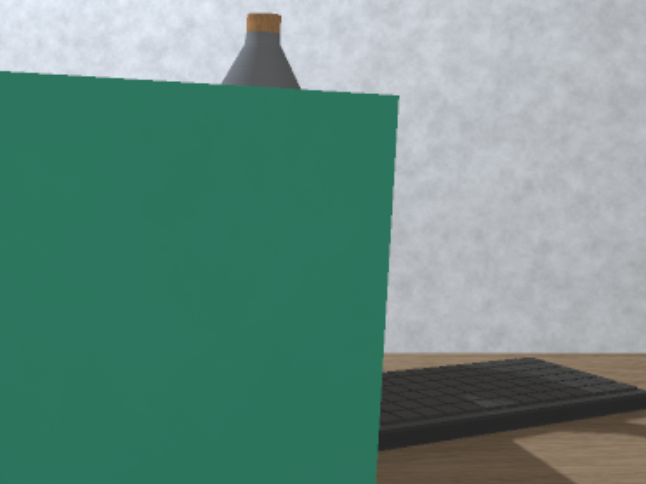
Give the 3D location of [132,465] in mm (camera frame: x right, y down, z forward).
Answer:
(-79, 93, 386)

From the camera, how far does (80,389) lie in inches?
14.83

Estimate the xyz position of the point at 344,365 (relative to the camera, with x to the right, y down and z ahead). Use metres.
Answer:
(0.009, 0.053, 0.406)

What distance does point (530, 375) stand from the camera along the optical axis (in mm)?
800

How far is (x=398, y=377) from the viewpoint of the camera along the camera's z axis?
76.7 centimetres

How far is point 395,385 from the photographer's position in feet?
2.402

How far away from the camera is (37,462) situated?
375 millimetres

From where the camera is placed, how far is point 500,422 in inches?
26.96

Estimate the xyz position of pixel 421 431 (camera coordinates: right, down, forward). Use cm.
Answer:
(6.5, 12.7, 64.1)

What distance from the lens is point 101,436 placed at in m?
0.381

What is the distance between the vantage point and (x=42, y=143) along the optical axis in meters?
0.362

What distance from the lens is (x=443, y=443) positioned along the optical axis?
65.6cm
